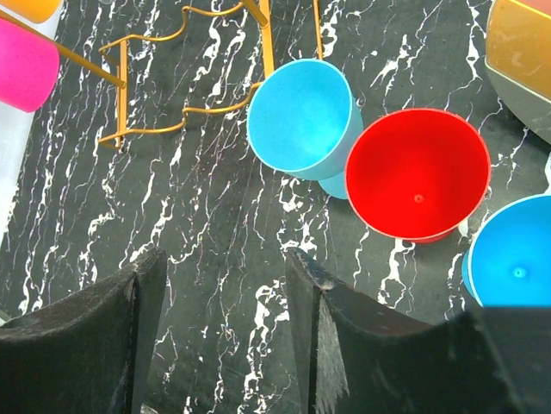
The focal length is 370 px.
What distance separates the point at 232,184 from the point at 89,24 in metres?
0.446

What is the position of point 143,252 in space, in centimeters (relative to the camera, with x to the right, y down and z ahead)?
(-19.4, 6.6, 53.2)

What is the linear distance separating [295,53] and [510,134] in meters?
0.255

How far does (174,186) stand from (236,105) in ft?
0.472

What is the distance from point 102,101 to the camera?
24.08 inches

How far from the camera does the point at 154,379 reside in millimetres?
495

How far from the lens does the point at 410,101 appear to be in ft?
1.344

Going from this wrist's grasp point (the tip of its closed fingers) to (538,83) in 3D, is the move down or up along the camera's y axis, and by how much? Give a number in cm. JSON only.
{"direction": "up", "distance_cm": 10.3}

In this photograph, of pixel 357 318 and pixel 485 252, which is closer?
pixel 357 318

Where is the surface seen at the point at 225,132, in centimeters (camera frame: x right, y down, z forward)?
(-6.9, -10.0, 50.0)

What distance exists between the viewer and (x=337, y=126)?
35.2 centimetres

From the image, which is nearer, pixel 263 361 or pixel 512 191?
pixel 512 191

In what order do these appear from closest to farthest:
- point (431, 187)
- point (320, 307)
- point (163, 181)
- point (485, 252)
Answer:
point (320, 307) < point (485, 252) < point (431, 187) < point (163, 181)

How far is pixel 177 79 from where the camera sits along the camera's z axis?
547 mm

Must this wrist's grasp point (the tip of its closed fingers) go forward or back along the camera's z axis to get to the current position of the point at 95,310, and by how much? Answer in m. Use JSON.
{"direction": "back", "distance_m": 0.070}

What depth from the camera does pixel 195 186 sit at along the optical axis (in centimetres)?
50.9

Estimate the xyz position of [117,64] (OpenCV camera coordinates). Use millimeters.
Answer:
(-267, -241, 608)

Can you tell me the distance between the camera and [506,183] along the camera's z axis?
36.4 centimetres

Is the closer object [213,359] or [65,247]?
[213,359]

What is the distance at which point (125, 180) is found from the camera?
1.854 feet

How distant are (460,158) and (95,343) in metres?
0.258

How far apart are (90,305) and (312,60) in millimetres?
243

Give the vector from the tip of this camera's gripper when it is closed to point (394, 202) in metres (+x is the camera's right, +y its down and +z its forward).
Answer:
(0.118, -0.023, 0.169)

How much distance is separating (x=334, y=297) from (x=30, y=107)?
0.429 metres

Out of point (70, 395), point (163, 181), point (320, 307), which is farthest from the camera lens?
point (163, 181)

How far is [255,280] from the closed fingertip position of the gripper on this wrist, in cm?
31.5

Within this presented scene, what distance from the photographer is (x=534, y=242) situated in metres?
0.270
